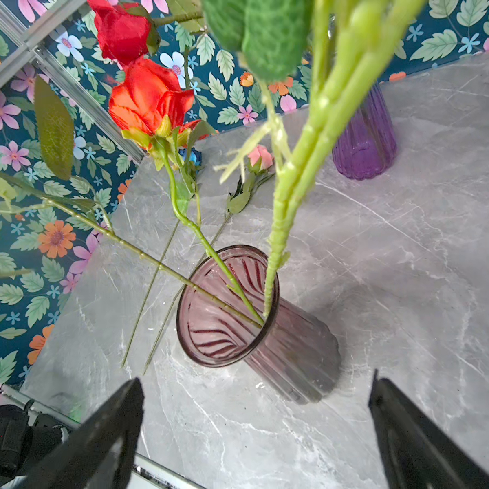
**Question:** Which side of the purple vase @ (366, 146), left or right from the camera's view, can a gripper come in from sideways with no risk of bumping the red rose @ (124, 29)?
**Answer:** right

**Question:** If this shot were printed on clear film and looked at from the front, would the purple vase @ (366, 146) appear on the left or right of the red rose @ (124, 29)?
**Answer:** right

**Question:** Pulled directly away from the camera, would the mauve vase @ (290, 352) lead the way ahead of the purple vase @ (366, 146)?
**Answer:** no

